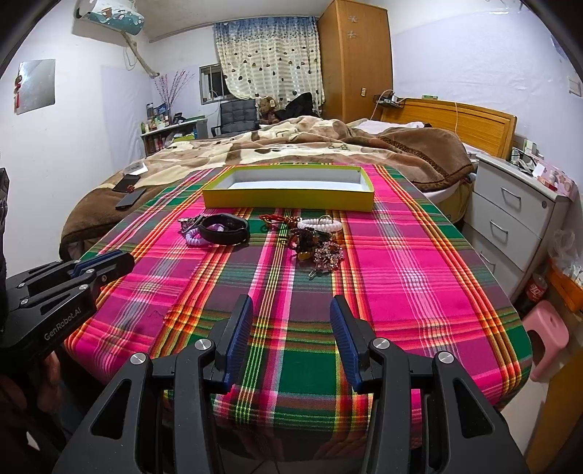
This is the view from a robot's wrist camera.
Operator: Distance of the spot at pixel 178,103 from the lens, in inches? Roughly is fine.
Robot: around 86 in
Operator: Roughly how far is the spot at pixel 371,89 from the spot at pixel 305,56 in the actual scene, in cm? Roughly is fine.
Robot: around 108 cm
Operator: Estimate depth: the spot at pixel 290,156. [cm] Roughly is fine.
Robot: around 87 cm
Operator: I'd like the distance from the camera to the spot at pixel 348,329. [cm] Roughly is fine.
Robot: around 9 cm
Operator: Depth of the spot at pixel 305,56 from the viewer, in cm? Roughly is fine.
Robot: around 206 cm
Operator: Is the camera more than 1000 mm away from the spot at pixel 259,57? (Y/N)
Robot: Y
